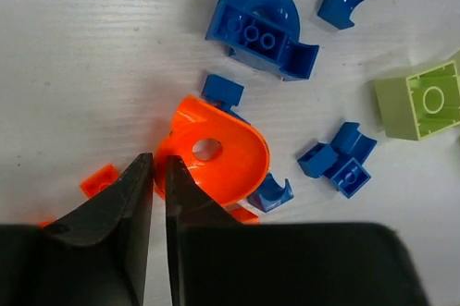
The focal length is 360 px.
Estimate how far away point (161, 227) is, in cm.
16.3
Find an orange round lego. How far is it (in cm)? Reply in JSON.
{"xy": [223, 151], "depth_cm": 15.6}
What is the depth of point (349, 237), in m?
0.033
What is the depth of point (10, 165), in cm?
14.5
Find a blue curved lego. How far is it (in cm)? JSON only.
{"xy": [336, 9], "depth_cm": 17.3}
